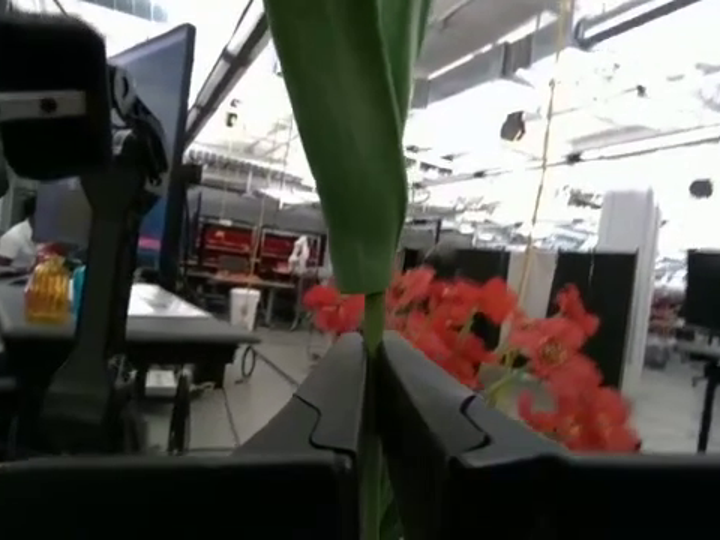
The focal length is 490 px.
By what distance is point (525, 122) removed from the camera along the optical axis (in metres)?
4.368

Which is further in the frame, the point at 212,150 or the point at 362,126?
the point at 212,150

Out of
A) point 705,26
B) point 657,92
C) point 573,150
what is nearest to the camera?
point 705,26

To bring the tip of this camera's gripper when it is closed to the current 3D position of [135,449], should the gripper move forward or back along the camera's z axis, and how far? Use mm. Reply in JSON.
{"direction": "forward", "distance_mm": 402}

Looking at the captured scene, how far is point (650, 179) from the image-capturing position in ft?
14.349

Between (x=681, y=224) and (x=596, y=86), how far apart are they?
140.3 cm

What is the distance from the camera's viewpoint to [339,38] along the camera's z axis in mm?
86

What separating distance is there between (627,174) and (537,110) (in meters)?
1.018

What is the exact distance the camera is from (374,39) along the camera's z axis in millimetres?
87

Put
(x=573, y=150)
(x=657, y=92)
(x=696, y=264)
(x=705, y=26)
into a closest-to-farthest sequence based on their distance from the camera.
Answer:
(x=696, y=264) < (x=705, y=26) < (x=657, y=92) < (x=573, y=150)

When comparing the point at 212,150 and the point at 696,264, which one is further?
the point at 212,150

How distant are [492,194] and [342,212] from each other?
15.873 feet

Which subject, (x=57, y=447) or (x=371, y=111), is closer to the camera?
(x=371, y=111)

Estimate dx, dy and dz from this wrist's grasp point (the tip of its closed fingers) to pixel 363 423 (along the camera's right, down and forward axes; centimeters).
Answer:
(-0.2, 0.4, -3.7)

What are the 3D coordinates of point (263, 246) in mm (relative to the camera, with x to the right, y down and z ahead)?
(-965, -230, 4770)

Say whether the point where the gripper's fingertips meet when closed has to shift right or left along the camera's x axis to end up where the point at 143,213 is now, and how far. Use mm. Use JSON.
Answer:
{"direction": "left", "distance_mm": 228}

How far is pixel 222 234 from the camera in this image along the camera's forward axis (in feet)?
15.315

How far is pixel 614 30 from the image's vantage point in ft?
10.735

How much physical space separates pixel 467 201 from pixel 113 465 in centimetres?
487.5

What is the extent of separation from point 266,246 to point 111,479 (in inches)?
190.62

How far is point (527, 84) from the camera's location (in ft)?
13.138

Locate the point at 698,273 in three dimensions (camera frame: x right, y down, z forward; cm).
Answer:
(192.9, 2.2, 291.8)

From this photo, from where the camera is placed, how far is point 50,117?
19.0 centimetres

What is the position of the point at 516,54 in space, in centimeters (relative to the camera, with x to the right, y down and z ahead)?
(114.5, -158.6, 367.1)

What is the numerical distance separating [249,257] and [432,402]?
15.730 feet

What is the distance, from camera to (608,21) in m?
3.240

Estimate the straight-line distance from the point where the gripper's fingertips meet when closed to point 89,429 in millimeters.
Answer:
454
